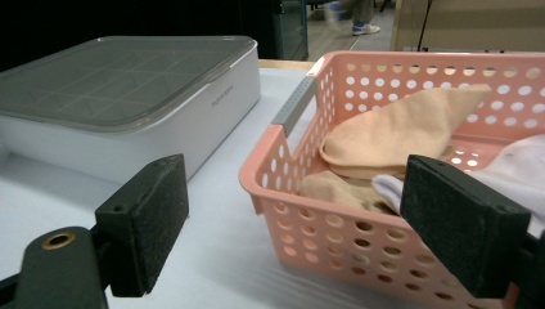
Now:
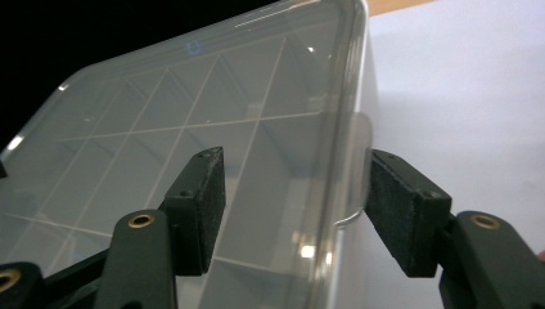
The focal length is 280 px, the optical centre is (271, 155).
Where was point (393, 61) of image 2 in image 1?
[277, 86]
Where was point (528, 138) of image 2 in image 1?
[305, 118]
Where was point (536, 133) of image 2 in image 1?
[308, 117]
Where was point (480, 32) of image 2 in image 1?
hidden
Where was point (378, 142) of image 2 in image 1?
[251, 111]
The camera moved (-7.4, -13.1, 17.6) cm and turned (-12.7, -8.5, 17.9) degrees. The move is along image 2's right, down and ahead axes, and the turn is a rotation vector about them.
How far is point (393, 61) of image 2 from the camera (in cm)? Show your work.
Match in image 1: (277, 86)
Lens distortion: small
Without the rotation = (277, 86) rotated by (12.7, 8.5, -17.9) degrees = (287, 10)
Parallax in x = 287 - 393 = -106 px
Pixels from centre = 287 - 271 = 16 px
Depth = (focal length × move right - pixels from centre × move ahead) / parallax = (280 × (-7.4) - 16 × 17.6) / (-106) = (-2072 - 281.6) / (-106) = -2353.6 / (-106) = 22.2 cm
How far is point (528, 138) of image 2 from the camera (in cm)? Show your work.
Match in image 1: (305, 118)
Lens distortion: small
Without the rotation = (305, 118) rotated by (12.7, 8.5, -17.9) degrees = (327, 34)
Parallax in x = 327 - 528 = -201 px
Pixels from centre = 327 - 271 = 56 px
Depth = (focal length × move right - pixels from centre × move ahead) / parallax = (280 × (-7.4) - 56 × 17.6) / (-201) = (-2072 - 985.6) / (-201) = -3057.6 / (-201) = 15.2 cm
